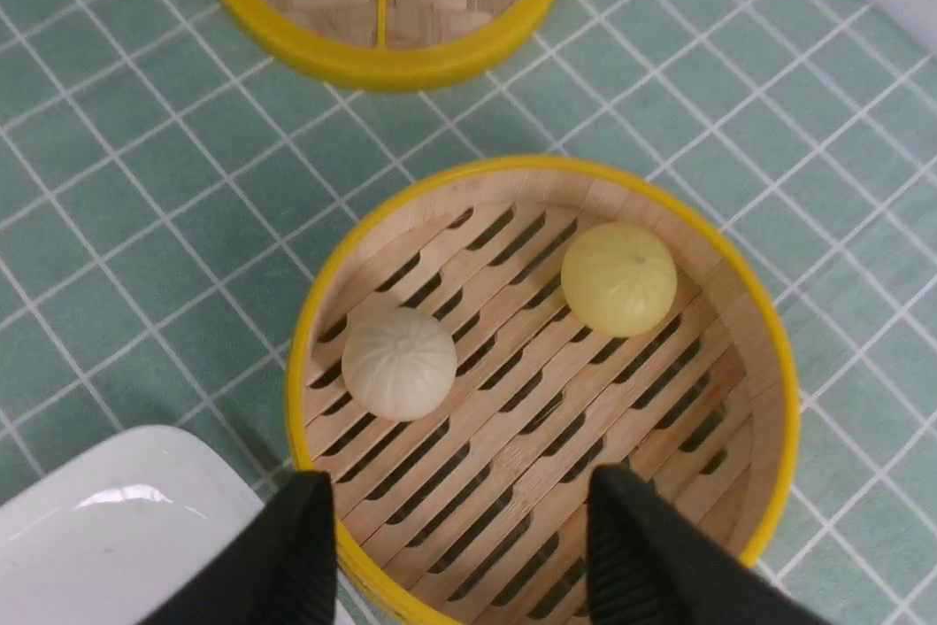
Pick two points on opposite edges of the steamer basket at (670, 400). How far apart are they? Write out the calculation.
True size ≈ 22.3 cm
Opposite edges: (288, 390), (796, 390)
Apparent size = 796 - 288 = 508 px
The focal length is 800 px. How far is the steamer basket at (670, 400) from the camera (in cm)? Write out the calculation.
Distance from the camera = focal length × true size / apparent size = 800 × 22.3 / 508 = 35.1 cm
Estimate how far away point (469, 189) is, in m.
0.40
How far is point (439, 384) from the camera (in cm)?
36.5
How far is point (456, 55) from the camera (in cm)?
46.5
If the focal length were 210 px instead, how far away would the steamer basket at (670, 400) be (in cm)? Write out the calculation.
Distance from the camera = focal length × true size / apparent size = 210 × 22.3 / 508 = 9.2 cm
